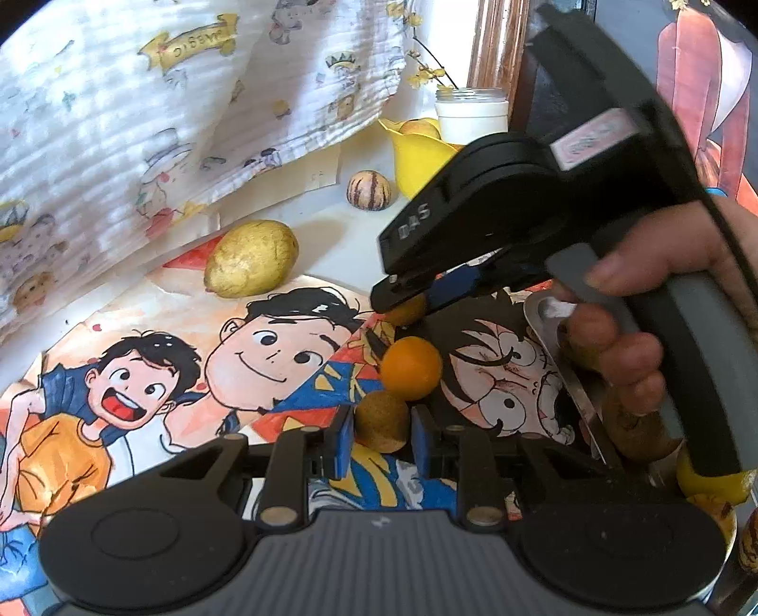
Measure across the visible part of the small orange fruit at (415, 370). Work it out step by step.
True size: about 3.2 cm
Edges: (384, 353), (437, 383)
Size in the image = sqrt((437 - 384)^2 + (383 - 353)^2) = 61 px
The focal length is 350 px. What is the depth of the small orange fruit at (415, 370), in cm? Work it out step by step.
Depth = focal length * true size / size in the image = 350 * 3.2 / 61 = 18.4 cm
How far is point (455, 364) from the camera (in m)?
0.219
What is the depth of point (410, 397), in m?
0.179
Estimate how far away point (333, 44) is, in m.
0.240
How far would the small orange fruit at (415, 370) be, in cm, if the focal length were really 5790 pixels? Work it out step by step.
Depth = focal length * true size / size in the image = 5790 * 3.2 / 61 = 303.7 cm
